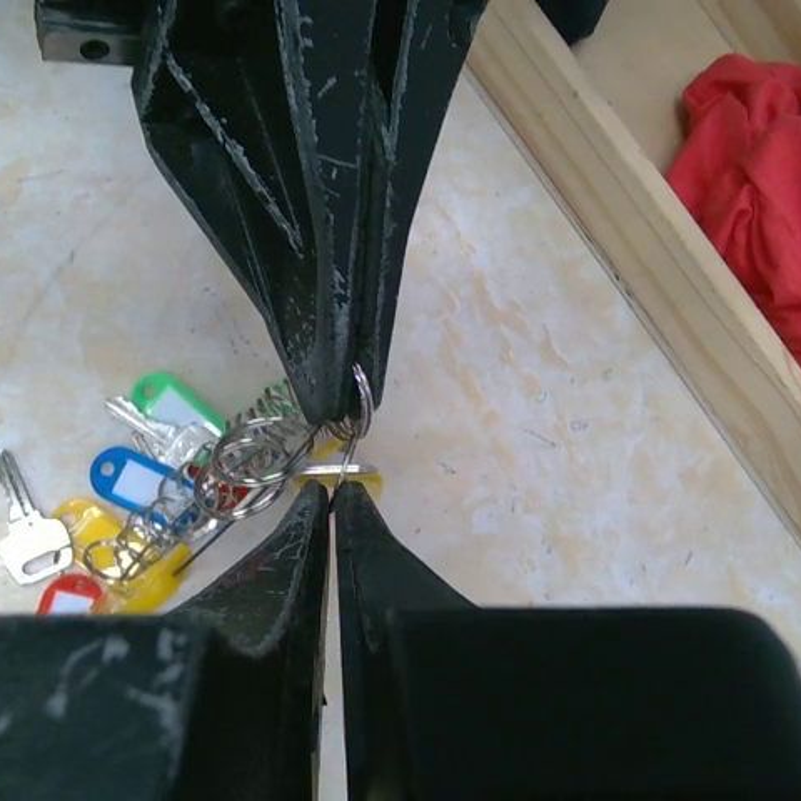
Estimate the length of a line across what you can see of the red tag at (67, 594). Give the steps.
Actual span ≈ 2.1 cm
Endpoints: (42, 594), (100, 594)
Span in pixels = 100 - 42 = 58 px
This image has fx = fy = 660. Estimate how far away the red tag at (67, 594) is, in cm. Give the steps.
Distance from the camera = focal length × actual span / span in pixels = 660 × 2.1 / 58 = 23.9 cm
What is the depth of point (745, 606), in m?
0.34
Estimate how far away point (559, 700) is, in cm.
3.1
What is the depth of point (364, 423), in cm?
14.1
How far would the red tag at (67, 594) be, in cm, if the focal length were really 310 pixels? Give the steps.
Distance from the camera = focal length × actual span / span in pixels = 310 × 2.1 / 58 = 11.2 cm
